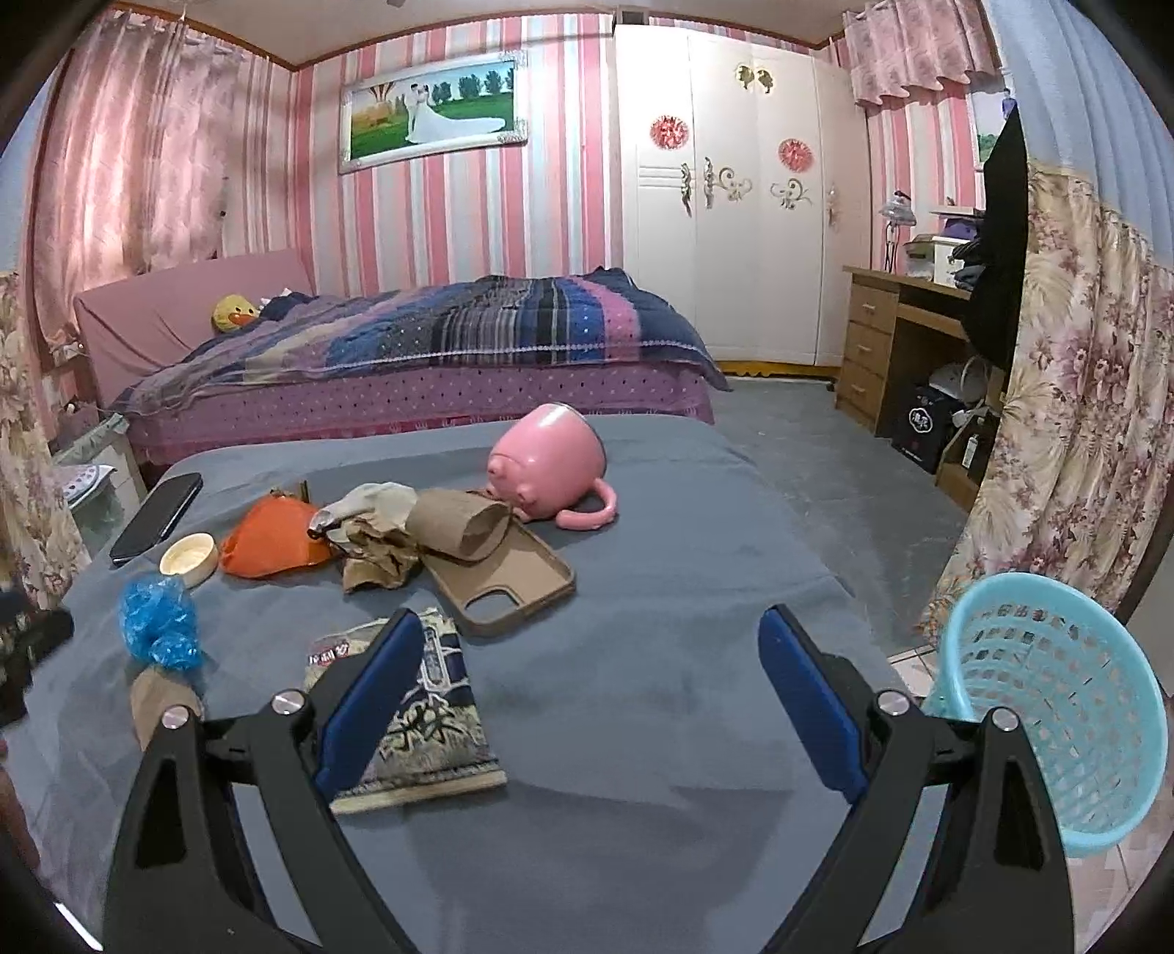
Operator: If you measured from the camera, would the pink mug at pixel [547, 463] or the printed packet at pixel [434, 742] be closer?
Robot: Looks like the printed packet.
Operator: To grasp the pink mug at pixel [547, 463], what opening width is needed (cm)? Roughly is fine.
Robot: I'd say 9 cm.
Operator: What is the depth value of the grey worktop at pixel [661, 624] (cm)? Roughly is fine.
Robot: Somewhere near 24 cm.
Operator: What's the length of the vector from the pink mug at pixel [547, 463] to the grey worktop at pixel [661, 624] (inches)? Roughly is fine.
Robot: I get 5 in.
